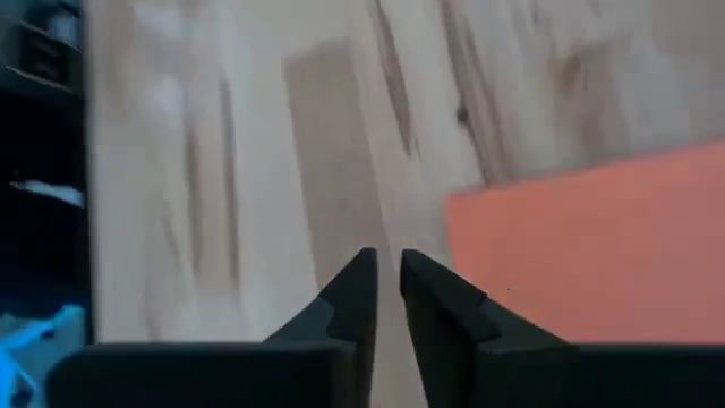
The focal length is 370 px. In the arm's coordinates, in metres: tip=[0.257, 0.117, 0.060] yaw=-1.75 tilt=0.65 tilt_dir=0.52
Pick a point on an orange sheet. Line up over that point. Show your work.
Orange sheet: pixel (589, 249)
Spot straight below the gripper: (452, 260)
Error right in the image ≈ 0.057 m
Error up in the image ≈ 0.005 m
Image right, in the arm's axes = (cos(yaw), sin(yaw)) = (cos(-1.75), sin(-1.75)) = (-0.178, -0.984)
Image up, in the arm's axes = (-sin(yaw), cos(yaw)) = (0.984, -0.178)
Move = error right × image right + error up × image up = 0.057 × (-0.178, -0.984) + 0.005 × (0.984, -0.178) = (-0.005, -0.057) m
New position = tip + move = (0.257, 0.117) + (-0.005, -0.057) = (0.252, 0.060) m
Length of the move = √((-0.005)² + (-0.057)²) = 0.057 m
Already lined up (within 0.02 m)? 0.057 ≥ 0.02, so no
